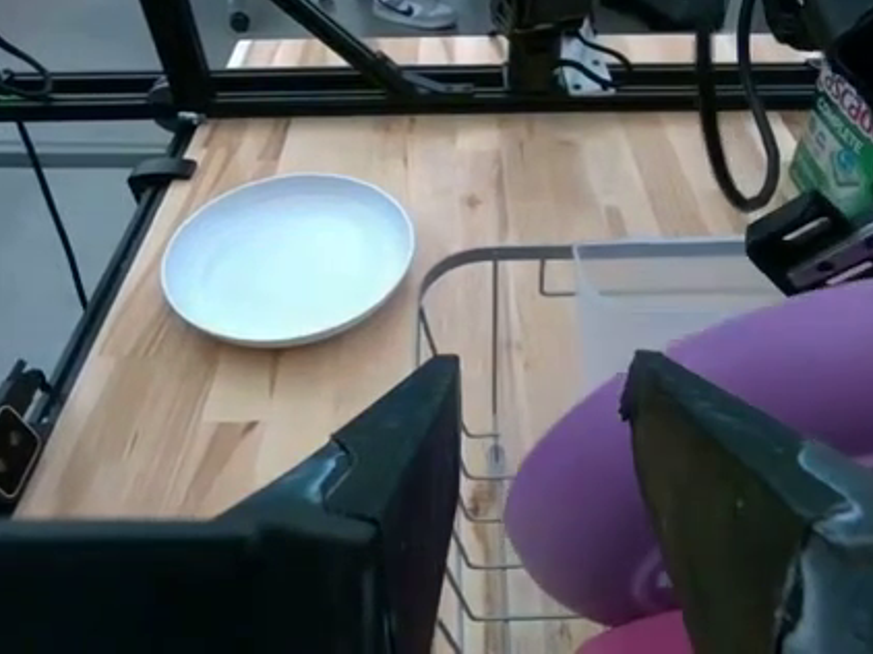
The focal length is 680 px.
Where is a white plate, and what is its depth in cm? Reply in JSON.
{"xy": [288, 257], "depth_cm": 55.0}
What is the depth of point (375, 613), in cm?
5.6
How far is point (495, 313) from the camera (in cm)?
51.1
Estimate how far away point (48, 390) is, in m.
0.45
